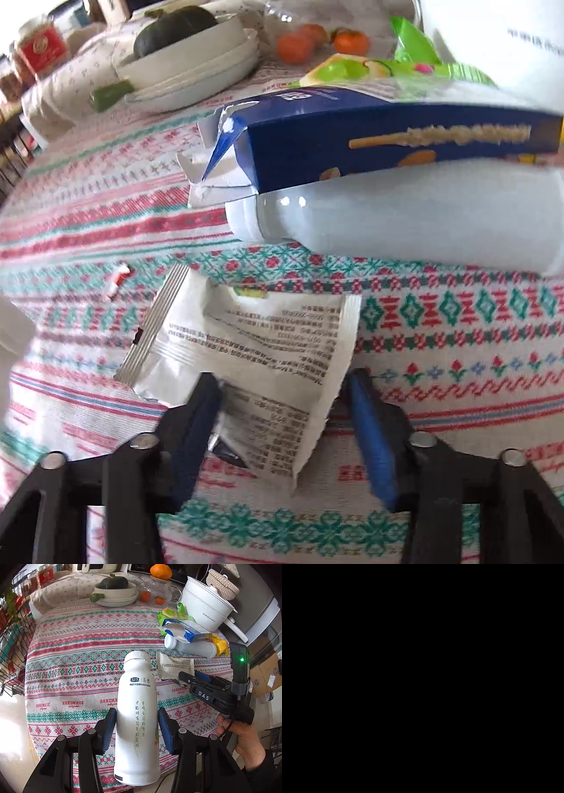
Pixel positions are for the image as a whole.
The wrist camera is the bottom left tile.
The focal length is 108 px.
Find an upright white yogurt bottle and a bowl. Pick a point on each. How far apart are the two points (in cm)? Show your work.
Upright white yogurt bottle: pixel (137, 713), depth ≈ 9.7 cm
Bowl: pixel (116, 594), depth ≈ 24.0 cm
Difference across the image ≈ 30.3 cm
Depth difference = 24.0 − 9.7 = 14.3 cm
Straight-line distance = √(difference across the image² + depth difference²) = √(30.3² + 14.3²) = 33.5 cm
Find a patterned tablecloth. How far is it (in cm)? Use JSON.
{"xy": [84, 652], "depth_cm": 20.3}
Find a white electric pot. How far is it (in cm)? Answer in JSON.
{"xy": [204, 606], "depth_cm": 24.9}
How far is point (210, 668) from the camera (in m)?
0.267
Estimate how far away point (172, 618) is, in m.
0.270
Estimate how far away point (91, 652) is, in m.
0.206
